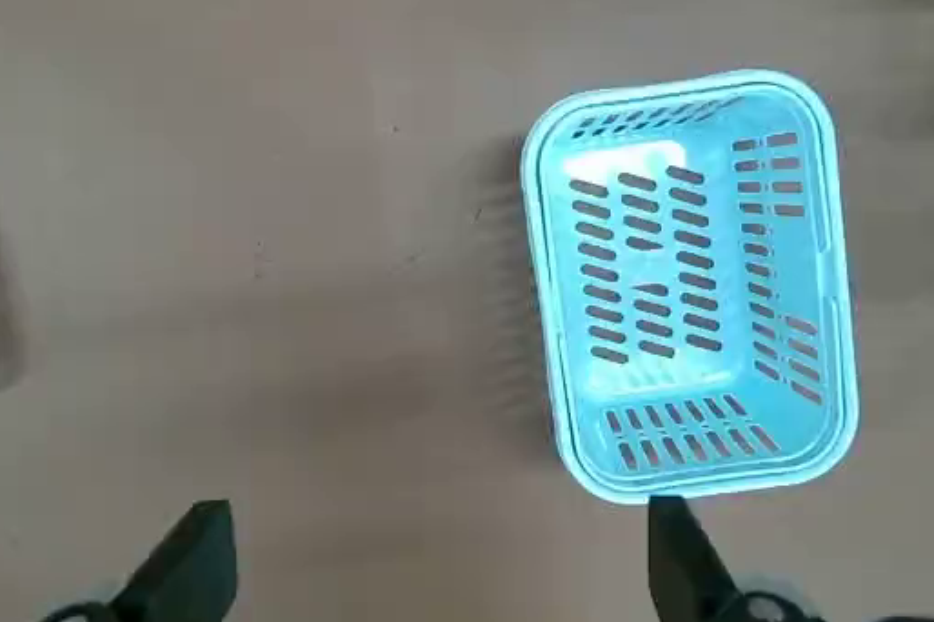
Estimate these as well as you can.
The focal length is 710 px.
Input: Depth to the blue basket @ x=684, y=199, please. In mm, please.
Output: I'd estimate 587 mm.
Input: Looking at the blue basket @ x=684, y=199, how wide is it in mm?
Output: Around 195 mm across.
